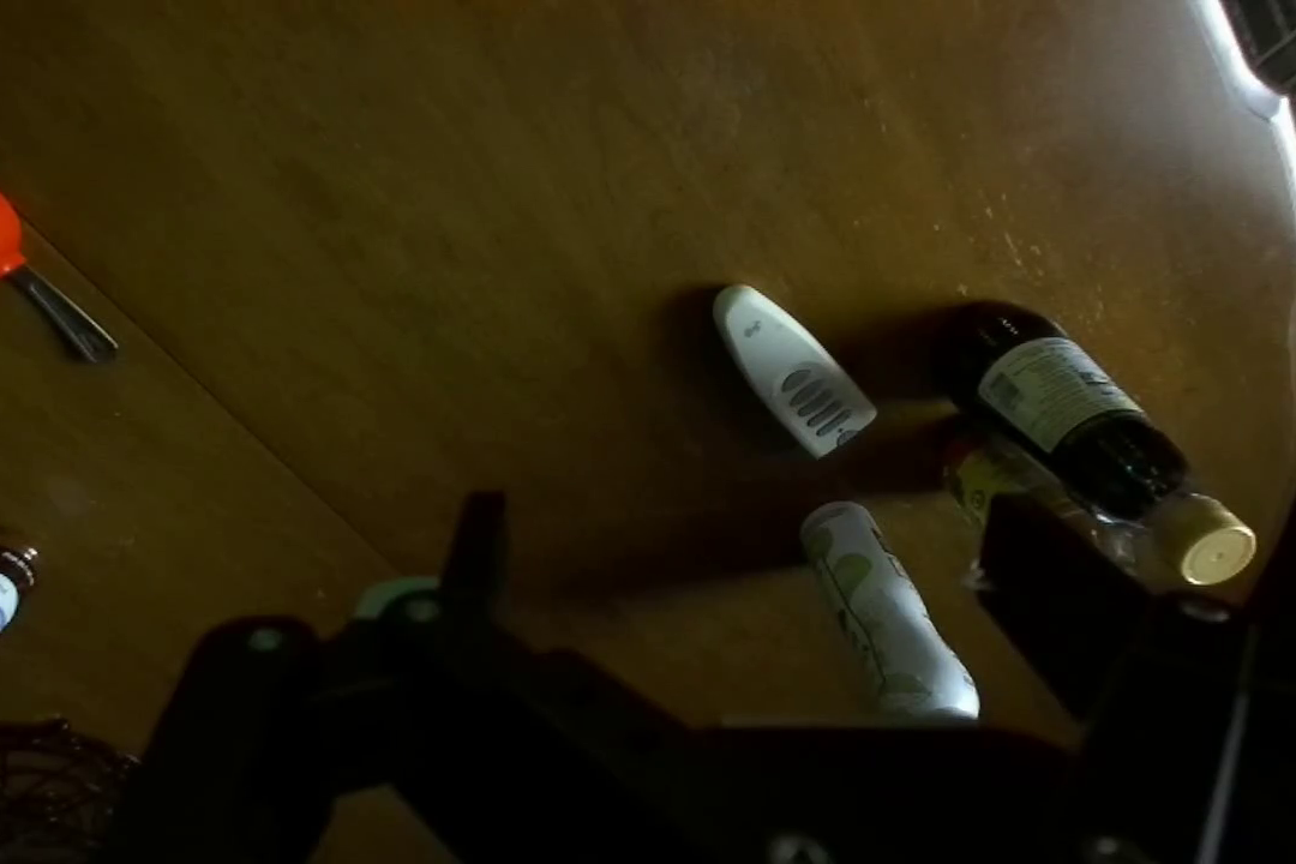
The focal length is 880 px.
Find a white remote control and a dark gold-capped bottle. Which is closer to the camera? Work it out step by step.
White remote control: pixel (795, 370), depth: about 53.5 cm
Dark gold-capped bottle: pixel (1061, 395), depth: about 45.5 cm
Comparison: 45.5 < 53.5
Answer: dark gold-capped bottle
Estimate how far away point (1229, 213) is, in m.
0.532
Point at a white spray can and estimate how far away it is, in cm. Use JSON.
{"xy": [886, 613], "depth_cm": 52.5}
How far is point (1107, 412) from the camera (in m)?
0.436
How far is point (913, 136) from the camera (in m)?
0.490
